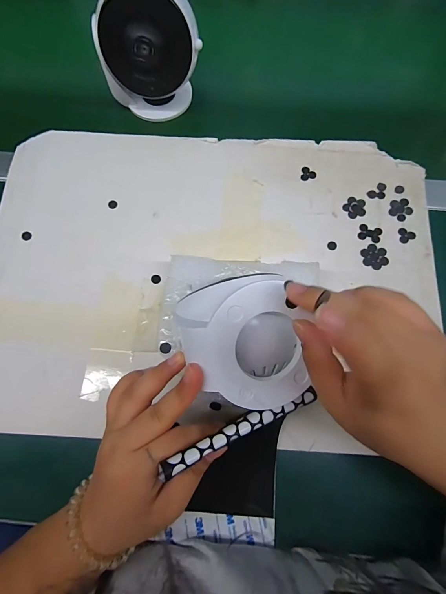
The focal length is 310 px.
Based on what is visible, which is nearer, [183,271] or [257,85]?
[183,271]

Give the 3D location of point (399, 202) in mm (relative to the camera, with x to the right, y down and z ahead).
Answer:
(205, -110, 364)

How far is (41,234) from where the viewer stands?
35.7 cm

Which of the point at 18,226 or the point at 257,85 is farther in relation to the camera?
the point at 257,85

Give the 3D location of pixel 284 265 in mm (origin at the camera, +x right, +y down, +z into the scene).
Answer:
(60, -31, 308)

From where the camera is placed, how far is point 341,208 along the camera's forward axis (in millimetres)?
364

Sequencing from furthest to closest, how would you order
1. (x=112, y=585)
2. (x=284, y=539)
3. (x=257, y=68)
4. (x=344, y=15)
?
(x=257, y=68) > (x=344, y=15) > (x=284, y=539) > (x=112, y=585)

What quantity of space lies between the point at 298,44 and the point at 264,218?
1.008 meters

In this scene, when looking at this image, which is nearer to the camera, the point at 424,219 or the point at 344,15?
the point at 424,219

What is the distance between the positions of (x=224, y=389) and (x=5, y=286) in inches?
11.20

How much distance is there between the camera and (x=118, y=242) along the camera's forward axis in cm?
35.5

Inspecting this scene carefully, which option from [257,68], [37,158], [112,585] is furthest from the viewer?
[257,68]

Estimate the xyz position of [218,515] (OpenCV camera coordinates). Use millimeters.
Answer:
(-4, 196, 280)

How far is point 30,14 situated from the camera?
682mm

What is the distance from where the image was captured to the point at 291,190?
1.212 feet

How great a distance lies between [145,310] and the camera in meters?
0.324

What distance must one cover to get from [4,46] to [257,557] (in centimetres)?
98.1

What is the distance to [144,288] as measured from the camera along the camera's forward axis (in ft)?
1.105

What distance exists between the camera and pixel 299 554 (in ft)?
0.856

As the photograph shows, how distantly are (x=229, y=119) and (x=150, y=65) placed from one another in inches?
38.10

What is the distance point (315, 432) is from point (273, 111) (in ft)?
3.945

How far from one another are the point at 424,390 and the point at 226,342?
4.20 inches

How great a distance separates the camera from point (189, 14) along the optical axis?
322 millimetres
